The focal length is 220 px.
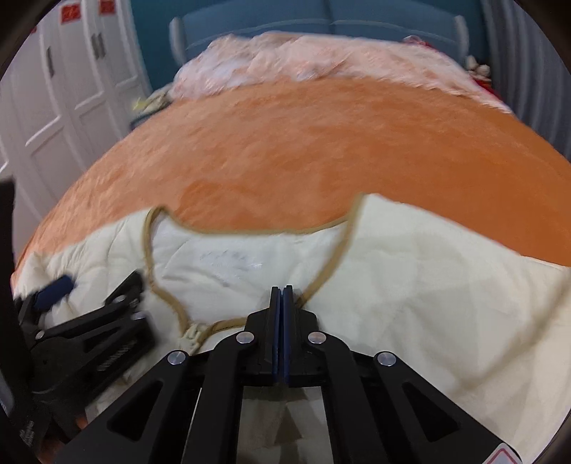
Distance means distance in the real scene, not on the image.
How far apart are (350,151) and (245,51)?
2.910ft

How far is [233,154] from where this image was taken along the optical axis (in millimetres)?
254

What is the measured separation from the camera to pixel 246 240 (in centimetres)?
14.2

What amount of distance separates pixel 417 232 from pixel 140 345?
0.550 feet

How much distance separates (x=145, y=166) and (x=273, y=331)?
1.152 feet

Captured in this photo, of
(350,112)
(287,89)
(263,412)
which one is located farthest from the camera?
(287,89)

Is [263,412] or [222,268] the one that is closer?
[263,412]

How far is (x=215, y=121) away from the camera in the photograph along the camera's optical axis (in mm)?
396

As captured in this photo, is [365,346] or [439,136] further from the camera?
[439,136]

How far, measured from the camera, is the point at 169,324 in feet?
0.349

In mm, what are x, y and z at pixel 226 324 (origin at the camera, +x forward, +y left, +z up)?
(104, 30, -42)

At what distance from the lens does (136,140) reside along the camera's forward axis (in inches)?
18.26

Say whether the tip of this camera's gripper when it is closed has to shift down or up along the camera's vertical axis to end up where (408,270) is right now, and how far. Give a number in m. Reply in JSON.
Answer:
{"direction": "up", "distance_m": 0.021}

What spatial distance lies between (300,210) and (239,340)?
0.372 feet

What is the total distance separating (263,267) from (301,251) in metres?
0.024

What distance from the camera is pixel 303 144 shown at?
24.6 cm

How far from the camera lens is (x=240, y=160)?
239mm

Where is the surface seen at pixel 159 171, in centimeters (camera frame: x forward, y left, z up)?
(26.5, 17.8, 9.6)

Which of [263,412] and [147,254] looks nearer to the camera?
[263,412]

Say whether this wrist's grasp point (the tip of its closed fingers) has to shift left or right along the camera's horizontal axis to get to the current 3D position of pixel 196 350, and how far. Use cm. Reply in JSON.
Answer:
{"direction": "left", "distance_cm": 4.5}

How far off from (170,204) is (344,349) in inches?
8.05

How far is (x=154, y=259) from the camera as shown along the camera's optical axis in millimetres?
136

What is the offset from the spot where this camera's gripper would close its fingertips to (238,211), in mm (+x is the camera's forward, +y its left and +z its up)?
(46, 39, 59)

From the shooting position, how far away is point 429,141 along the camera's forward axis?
0.760 ft

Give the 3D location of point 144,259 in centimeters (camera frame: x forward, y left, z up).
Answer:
(13.6, 10.1, -1.3)

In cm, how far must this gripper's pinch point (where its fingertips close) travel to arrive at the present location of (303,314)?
3.9

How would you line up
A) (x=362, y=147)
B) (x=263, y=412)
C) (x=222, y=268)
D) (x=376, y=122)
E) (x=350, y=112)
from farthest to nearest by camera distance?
(x=350, y=112) > (x=376, y=122) > (x=362, y=147) > (x=222, y=268) > (x=263, y=412)
